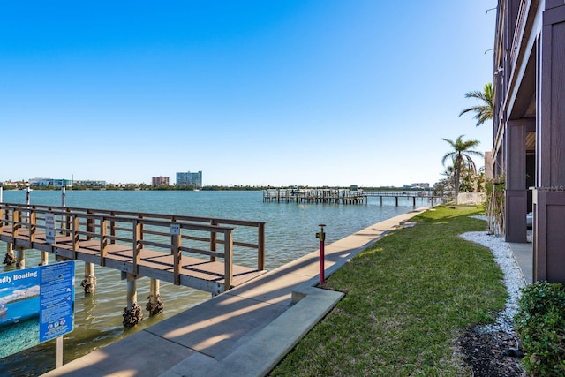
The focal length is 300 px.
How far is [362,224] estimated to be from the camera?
2298cm

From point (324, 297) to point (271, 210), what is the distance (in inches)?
1597

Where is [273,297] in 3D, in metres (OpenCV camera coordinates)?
(-0.16, 1.94, 5.31)

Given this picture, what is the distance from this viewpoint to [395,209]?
45406 mm

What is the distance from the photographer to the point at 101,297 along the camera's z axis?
8.48 m

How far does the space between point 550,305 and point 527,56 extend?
392 cm

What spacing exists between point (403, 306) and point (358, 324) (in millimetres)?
846

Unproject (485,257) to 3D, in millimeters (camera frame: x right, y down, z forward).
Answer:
(4313, 1460, 6348)

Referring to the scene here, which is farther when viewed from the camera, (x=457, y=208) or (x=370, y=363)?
(x=457, y=208)

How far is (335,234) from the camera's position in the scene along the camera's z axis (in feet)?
57.6

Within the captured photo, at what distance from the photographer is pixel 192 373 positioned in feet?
10.1

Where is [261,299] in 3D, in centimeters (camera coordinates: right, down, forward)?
(-36, 195, 524)

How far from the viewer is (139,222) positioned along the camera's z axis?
7031mm

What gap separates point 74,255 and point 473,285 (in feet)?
31.4

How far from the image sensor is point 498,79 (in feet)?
41.1

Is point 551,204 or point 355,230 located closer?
point 551,204

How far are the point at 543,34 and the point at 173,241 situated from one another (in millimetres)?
6660

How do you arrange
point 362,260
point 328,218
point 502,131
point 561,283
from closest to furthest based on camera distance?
point 561,283 < point 362,260 < point 502,131 < point 328,218

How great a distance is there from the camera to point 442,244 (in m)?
8.27

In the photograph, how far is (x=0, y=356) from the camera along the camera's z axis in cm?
328

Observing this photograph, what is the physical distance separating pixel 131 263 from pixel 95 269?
17.1ft

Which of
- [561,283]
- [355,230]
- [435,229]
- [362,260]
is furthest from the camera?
[355,230]

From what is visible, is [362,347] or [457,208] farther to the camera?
[457,208]
